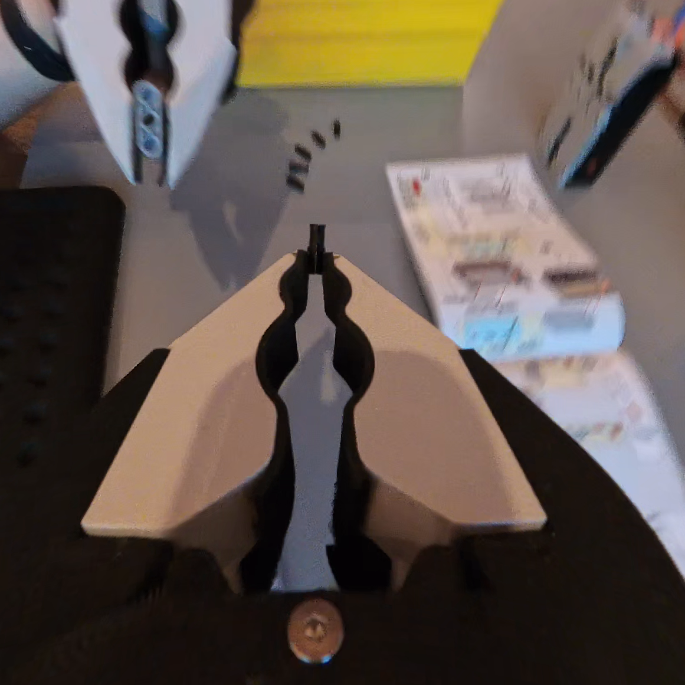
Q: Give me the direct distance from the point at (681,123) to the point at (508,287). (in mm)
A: 299 millimetres
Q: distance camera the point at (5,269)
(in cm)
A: 29.2 centimetres
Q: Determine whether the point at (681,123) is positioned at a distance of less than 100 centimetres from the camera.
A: yes
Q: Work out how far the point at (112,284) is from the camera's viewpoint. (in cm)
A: 31.3 centimetres
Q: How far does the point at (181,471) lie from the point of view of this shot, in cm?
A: 7.3 centimetres
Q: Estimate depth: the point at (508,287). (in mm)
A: 323 millimetres
